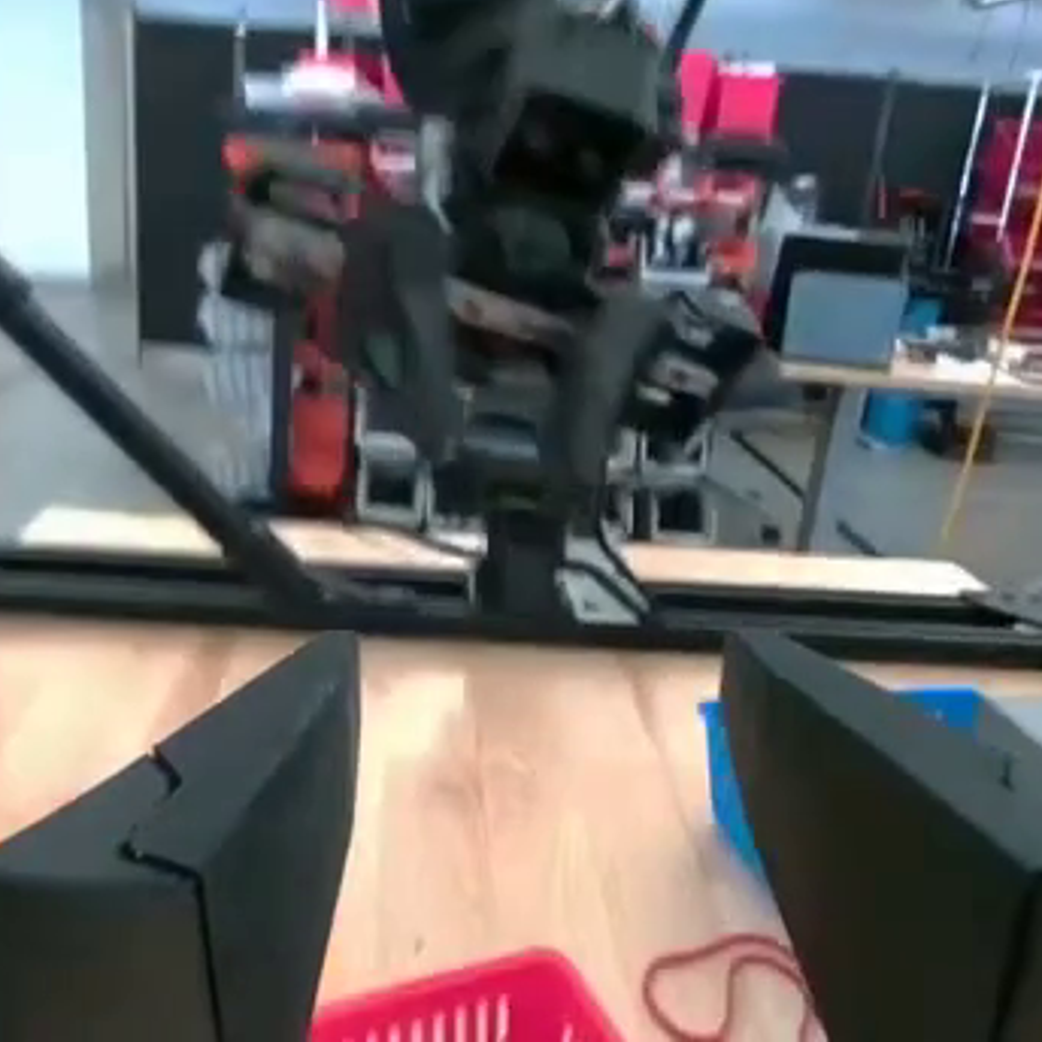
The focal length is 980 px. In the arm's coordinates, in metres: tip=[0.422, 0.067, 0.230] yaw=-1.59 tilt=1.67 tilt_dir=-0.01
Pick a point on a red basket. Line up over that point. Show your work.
Red basket: pixel (516, 998)
Where the gripper would land: below the picture
Offset right in the picture ≈ 0.019 m
Offset up in the picture ≈ 0.143 m
Picture right, in the arm's axes = (cos(yaw), sin(yaw)) = (cos(-1.59), sin(-1.59)) = (-0.019, -1.000)
Picture up, in the arm's axes = (-sin(yaw), cos(yaw)) = (1.000, -0.019)
Move = offset right × picture right + offset up × picture up = 0.019 × (-0.019, -1.000) + 0.143 × (1.000, -0.019) = (0.143, -0.022) m
New position = tip + move = (0.422, 0.067) + (0.143, -0.022) = (0.565, 0.045) m
Distance to move = √(0.143² + (-0.022)²) = 0.145 m
Already lined up (within 0.02 m)? 0.145 ≥ 0.02, so no
